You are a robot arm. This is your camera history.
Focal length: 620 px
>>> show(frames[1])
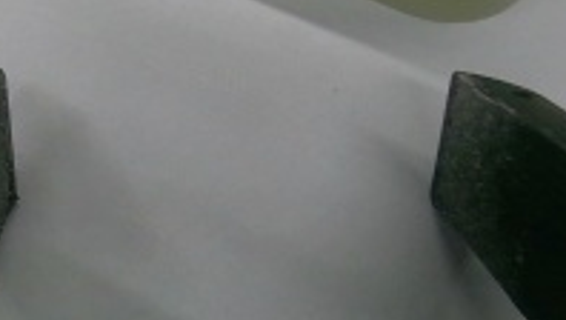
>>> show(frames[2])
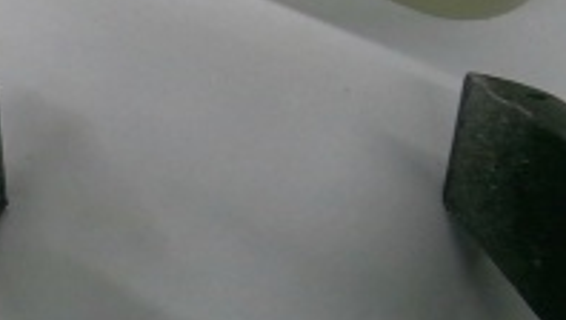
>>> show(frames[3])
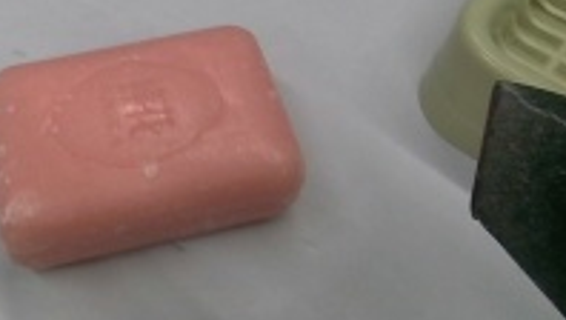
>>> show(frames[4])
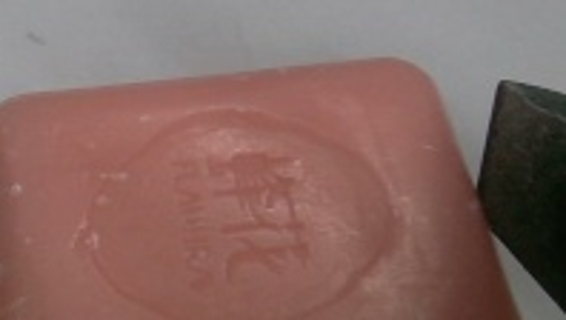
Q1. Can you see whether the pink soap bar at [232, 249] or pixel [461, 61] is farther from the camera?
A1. pixel [461, 61]

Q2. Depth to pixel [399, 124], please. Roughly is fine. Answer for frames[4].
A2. 10 centimeters

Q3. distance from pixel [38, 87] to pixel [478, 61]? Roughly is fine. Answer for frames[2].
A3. 8 centimeters

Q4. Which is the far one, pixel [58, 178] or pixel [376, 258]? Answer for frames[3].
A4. pixel [376, 258]

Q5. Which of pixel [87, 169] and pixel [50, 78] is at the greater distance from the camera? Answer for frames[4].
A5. pixel [50, 78]

